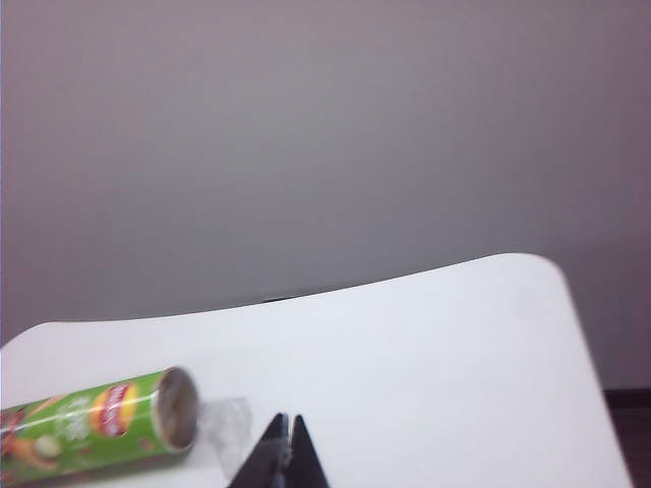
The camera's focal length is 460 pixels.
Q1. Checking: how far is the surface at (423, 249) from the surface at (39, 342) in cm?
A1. 62.2 cm

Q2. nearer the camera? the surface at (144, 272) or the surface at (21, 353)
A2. the surface at (21, 353)

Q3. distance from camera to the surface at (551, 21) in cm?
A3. 59.2 cm

